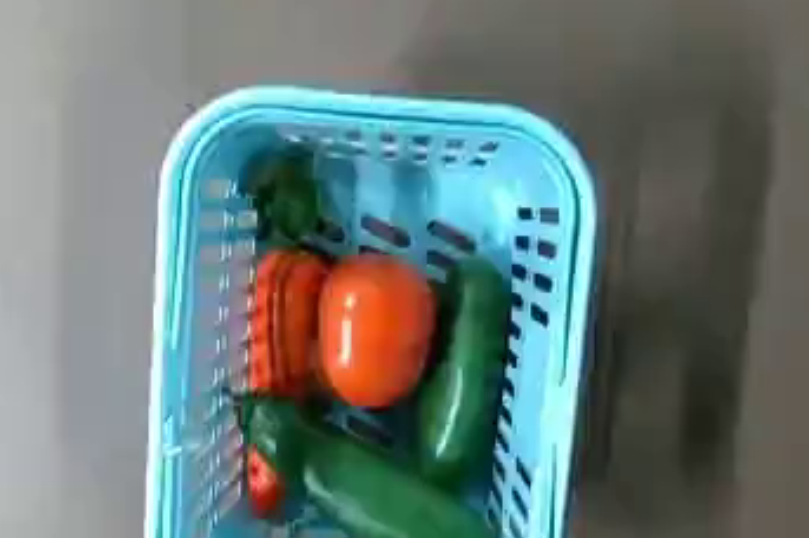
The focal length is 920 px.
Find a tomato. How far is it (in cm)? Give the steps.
Pixel: (373, 331)
Edges: (372, 409), (381, 256)
Apparent span = √((381 − 372)² + (409 − 256)²) = 153 px
True span ≈ 8.7 cm
Distance = focal length × true span ÷ apparent span = 920 × 8.7 ÷ 153 = 52.3 cm
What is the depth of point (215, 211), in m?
0.462
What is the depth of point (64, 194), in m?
0.561
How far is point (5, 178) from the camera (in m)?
0.560
